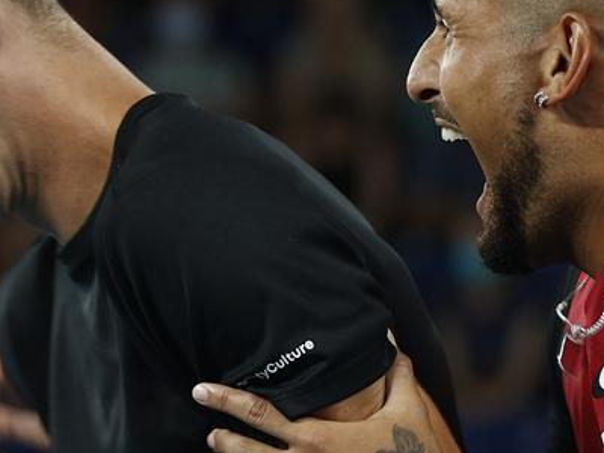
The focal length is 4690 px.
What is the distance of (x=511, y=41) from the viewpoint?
17.3 feet

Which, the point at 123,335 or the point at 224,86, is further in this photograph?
the point at 224,86

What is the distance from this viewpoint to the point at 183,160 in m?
5.03

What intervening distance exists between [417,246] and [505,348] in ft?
3.10

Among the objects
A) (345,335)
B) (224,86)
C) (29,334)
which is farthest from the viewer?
(224,86)

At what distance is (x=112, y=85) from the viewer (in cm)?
545

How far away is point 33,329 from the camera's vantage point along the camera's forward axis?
6.13 metres

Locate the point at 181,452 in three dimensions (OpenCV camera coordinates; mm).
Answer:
(-133, 251, 5209)

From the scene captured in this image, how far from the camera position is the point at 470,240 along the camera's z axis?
1746 centimetres

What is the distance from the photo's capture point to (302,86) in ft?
60.8

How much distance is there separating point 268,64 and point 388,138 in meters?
1.91

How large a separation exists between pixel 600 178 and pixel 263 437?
0.55m

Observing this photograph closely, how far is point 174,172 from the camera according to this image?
197 inches

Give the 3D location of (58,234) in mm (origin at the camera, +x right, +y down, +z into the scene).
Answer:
(-284, 10, 5473)

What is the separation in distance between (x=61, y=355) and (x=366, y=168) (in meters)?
12.0

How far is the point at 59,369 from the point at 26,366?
507 mm

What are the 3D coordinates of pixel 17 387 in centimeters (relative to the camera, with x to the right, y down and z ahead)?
(-39, 22, 643)

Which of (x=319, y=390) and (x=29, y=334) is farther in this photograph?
(x=29, y=334)

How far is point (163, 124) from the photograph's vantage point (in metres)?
5.19

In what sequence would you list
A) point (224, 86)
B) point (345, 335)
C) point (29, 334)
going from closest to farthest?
point (345, 335)
point (29, 334)
point (224, 86)

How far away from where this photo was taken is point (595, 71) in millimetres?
5199

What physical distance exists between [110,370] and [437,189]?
12.9 meters
